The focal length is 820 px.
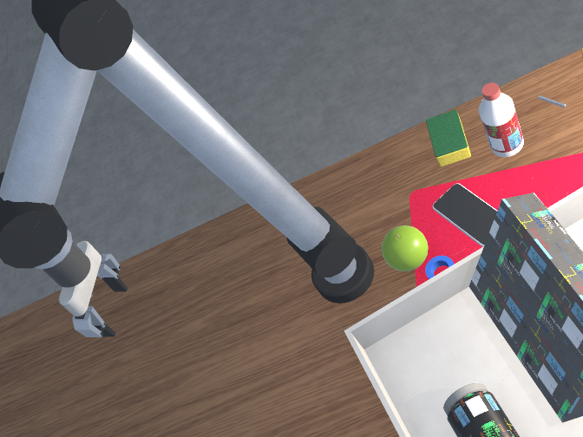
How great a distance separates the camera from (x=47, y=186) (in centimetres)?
99.6

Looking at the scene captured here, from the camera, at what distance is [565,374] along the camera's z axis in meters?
1.156

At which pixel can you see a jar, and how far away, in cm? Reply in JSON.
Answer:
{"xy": [477, 414], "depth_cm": 119.0}

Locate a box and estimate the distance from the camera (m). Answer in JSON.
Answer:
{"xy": [553, 307], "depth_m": 1.153}

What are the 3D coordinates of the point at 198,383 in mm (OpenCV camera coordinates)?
(-172, 305, 1515)

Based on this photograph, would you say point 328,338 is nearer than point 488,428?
No

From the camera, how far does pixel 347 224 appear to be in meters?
1.579

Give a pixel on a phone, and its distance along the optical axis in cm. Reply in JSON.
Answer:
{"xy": [466, 212], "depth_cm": 147.5}

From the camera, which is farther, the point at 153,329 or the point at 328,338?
the point at 153,329

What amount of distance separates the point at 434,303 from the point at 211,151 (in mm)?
504

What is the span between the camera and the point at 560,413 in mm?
1185

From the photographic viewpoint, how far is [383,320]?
1.370 m

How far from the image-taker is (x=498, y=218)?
1245 millimetres

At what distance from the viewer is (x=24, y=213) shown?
0.976 m

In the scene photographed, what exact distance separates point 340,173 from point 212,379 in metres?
0.480

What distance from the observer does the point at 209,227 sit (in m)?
1.716

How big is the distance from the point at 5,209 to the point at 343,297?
662 millimetres

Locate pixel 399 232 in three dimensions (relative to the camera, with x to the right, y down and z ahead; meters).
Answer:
(0.189, 0.025, 1.427)

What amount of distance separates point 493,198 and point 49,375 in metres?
0.943

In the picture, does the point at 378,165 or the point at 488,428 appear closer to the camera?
the point at 488,428
